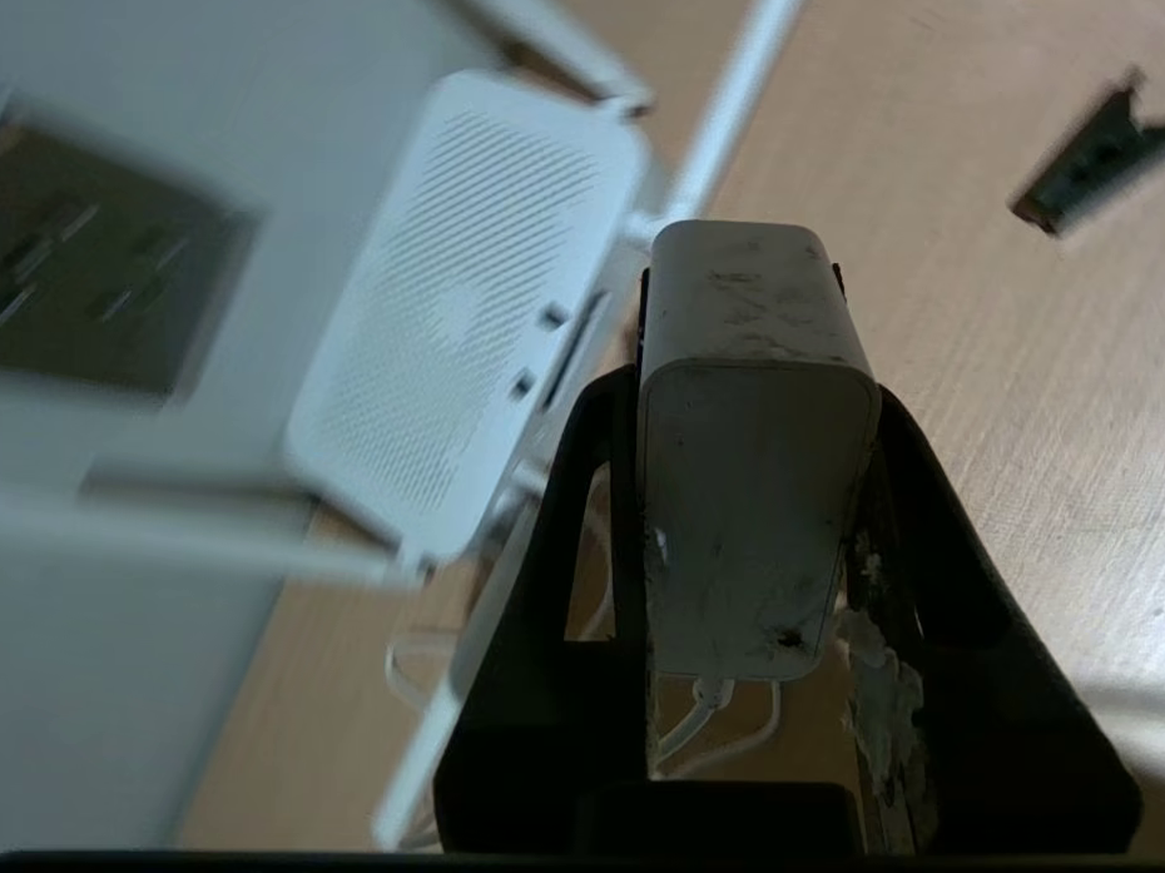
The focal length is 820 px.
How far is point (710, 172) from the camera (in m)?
0.35
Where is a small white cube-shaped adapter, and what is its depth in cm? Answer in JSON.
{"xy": [761, 395], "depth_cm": 9.3}
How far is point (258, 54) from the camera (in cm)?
31.5
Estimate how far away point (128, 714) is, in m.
0.38
